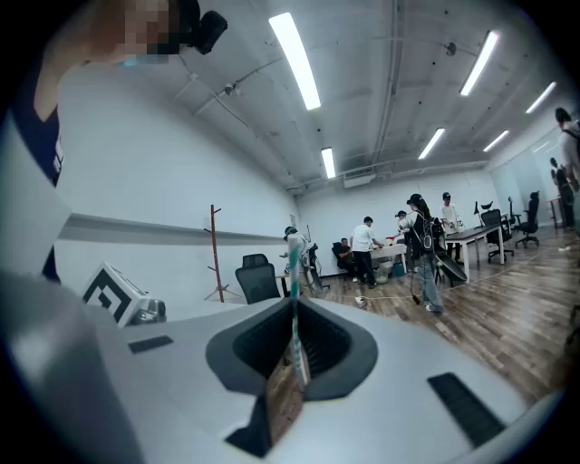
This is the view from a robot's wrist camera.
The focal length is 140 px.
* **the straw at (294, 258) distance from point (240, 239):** 2.13 m
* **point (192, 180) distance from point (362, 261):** 3.33 m
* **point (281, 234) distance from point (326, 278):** 2.20 m
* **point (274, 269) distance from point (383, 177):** 4.09 m
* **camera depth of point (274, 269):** 1.77 m
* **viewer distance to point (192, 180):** 1.25 m
